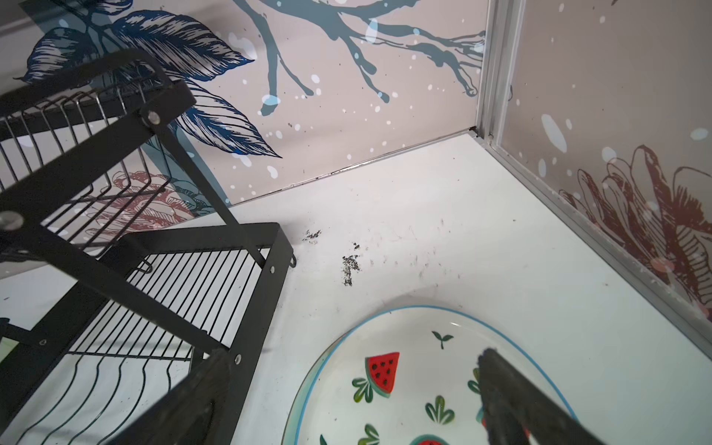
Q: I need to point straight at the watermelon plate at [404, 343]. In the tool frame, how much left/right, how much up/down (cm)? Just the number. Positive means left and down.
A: -5, 12
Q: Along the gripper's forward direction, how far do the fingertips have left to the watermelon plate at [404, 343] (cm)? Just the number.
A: 10
